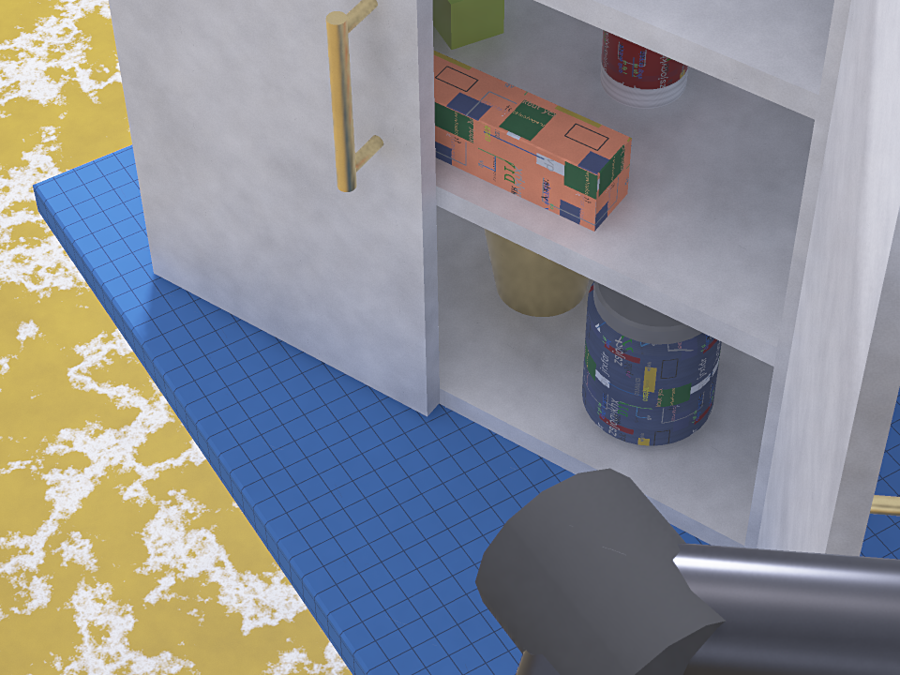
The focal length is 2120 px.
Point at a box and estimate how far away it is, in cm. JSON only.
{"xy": [528, 144], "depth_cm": 115.7}
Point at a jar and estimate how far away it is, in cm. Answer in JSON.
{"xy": [645, 370], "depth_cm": 124.1}
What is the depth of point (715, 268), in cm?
115.4
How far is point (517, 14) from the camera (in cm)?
129.6
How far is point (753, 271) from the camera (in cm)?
115.3
